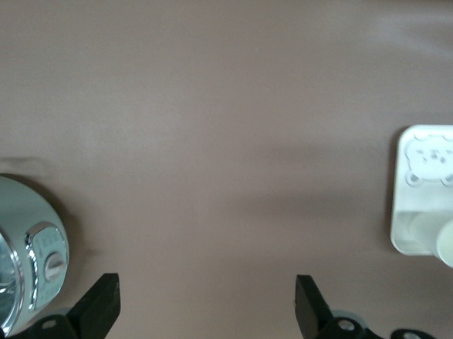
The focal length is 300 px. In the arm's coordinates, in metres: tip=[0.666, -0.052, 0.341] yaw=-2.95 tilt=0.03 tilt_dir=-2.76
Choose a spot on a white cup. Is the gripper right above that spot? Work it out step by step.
White cup: pixel (444, 233)
Spot straight below the gripper: (215, 198)
Offset right in the image ≈ 0.336 m
Offset up in the image ≈ -0.048 m
Image right, in the arm's axes = (cos(yaw), sin(yaw)) = (cos(-2.95), sin(-2.95)) = (-0.982, -0.190)
Image up, in the arm's axes = (-sin(yaw), cos(yaw)) = (0.190, -0.982)
Move = offset right × image right + offset up × image up = 0.336 × (-0.982, -0.190) + (-0.048) × (0.190, -0.982) = (-0.339, -0.017) m
Target = tip + move = (0.666, -0.052) + (-0.339, -0.017) = (0.327, -0.069) m
Distance to move = √((-0.339)² + (-0.017)²) = 0.339 m
Lined up (within 0.02 m)? 0.339 ≥ 0.02, so no
